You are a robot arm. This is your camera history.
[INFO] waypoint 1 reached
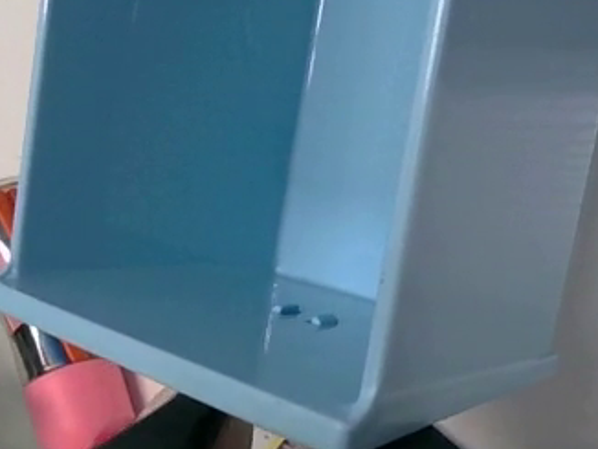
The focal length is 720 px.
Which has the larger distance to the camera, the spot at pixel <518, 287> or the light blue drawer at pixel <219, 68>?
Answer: light blue drawer at pixel <219, 68>
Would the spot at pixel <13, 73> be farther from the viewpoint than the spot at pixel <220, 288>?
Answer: Yes
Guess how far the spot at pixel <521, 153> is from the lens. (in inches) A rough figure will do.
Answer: 4
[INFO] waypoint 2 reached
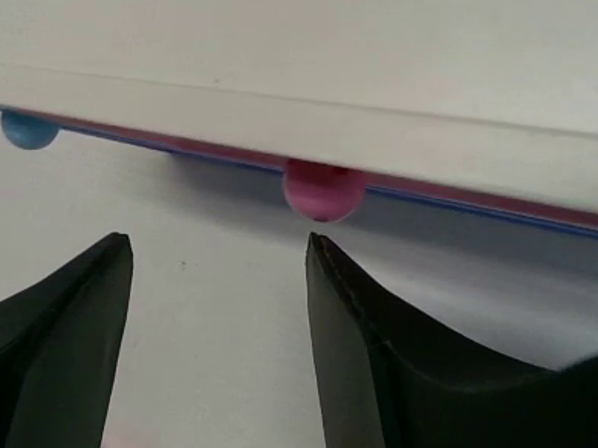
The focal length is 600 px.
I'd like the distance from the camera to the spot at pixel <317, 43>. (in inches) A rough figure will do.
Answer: 4
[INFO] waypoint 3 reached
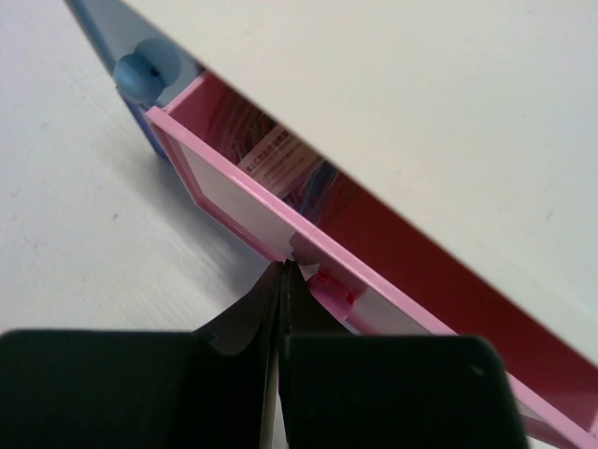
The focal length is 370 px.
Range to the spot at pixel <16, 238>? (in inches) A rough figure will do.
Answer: 9
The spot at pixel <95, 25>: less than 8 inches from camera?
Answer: Yes
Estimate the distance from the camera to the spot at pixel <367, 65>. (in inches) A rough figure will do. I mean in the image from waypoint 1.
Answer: 6
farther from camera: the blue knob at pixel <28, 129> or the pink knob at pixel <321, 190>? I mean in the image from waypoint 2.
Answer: blue knob
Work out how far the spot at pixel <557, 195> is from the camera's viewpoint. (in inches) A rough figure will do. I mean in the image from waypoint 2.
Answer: 3
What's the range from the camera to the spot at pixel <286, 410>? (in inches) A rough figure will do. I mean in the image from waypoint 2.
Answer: 11
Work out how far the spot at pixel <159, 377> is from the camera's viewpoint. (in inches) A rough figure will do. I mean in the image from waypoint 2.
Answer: 12
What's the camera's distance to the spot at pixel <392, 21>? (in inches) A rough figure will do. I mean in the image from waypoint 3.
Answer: 5
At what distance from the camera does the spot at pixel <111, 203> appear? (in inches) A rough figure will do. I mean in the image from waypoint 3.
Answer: 10
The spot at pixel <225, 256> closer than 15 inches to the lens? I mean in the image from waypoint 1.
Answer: Yes
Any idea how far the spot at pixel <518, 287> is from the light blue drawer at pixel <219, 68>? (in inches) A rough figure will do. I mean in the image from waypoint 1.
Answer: 3
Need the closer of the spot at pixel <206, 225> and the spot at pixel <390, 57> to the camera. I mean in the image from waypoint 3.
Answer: spot at pixel <390, 57>
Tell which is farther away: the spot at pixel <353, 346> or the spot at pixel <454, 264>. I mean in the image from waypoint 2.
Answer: spot at pixel <454, 264>
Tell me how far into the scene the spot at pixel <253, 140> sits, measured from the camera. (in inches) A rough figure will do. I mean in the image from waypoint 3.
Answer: 6
